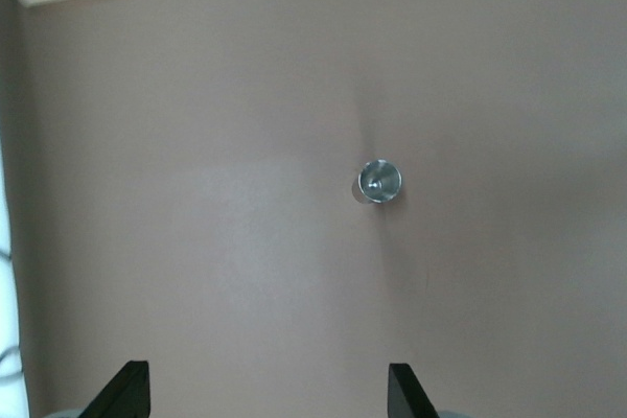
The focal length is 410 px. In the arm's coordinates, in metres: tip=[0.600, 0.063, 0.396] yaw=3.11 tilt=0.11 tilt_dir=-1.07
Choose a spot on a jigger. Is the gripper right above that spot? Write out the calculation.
Jigger: at (379, 181)
Where the gripper would land: (306, 263)
Offset right in the image ≈ 0.102 m
Offset up in the image ≈ 0.111 m
Image right, in the arm's axes = (cos(yaw), sin(yaw)) = (cos(3.11), sin(3.11)) = (-1.000, 0.032)
Image up, in the arm's axes = (-sin(yaw), cos(yaw)) = (-0.032, -1.000)
Move = offset right × image right + offset up × image up = 0.102 × (-1.000, 0.032) + 0.111 × (-0.032, -1.000) = (-0.106, -0.108) m
New position = tip + move = (0.600, 0.063) + (-0.106, -0.108) = (0.494, -0.045) m
Distance to move = √((-0.106)² + (-0.108)²) = 0.151 m
Lined up (within 0.02 m)? 0.151 ≥ 0.02, so no
